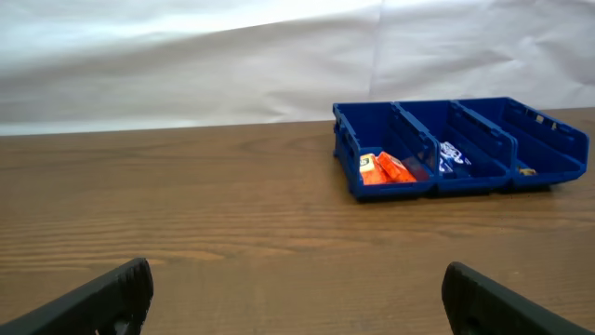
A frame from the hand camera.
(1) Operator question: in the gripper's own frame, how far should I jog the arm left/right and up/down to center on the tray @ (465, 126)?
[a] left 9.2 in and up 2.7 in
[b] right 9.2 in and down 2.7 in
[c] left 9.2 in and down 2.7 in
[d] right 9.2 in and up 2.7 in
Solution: [b]
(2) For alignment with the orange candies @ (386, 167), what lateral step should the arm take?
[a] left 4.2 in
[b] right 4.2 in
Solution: [b]
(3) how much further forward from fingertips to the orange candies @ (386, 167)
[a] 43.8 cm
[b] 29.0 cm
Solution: [b]
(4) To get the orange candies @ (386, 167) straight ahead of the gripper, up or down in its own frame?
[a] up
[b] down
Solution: [b]
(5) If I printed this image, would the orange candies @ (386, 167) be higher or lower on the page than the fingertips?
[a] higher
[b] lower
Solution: [a]
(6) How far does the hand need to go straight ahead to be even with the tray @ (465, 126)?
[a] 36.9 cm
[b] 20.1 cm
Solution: [a]
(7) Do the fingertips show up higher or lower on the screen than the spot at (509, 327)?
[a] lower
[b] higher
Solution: [b]
